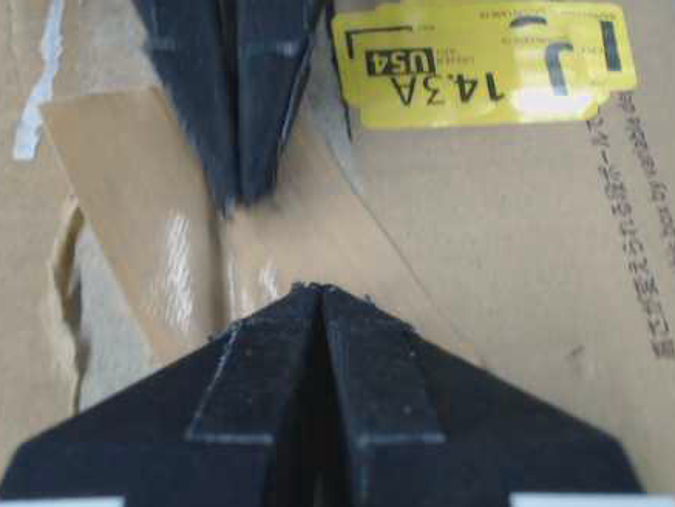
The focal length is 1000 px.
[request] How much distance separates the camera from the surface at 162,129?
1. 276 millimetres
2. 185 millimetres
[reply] 2.
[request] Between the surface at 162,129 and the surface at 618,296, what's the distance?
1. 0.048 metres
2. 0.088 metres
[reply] 2.
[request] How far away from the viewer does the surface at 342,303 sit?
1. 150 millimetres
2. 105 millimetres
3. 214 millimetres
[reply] 1.
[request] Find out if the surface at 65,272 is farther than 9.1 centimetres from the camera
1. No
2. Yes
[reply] 2.
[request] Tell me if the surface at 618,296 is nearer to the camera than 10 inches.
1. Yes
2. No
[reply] 1.
